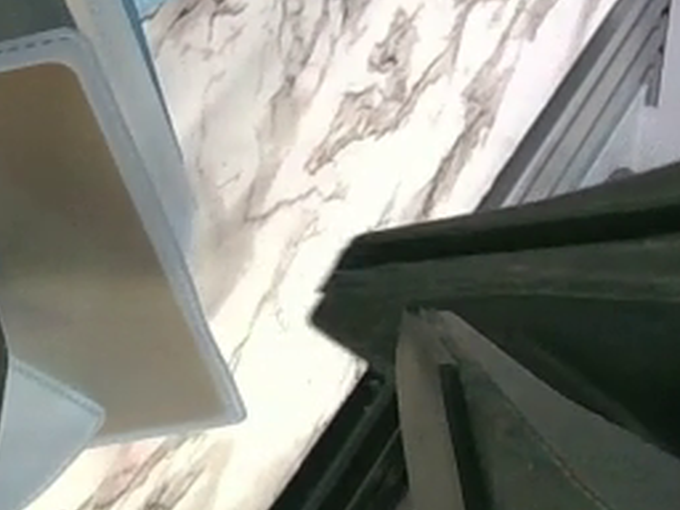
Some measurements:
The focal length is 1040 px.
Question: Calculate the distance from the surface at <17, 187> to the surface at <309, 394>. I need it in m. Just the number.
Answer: 0.234

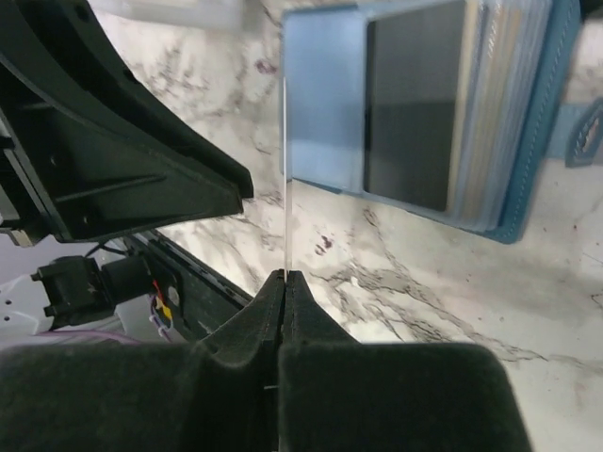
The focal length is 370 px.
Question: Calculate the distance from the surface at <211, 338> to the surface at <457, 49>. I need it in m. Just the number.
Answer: 0.138

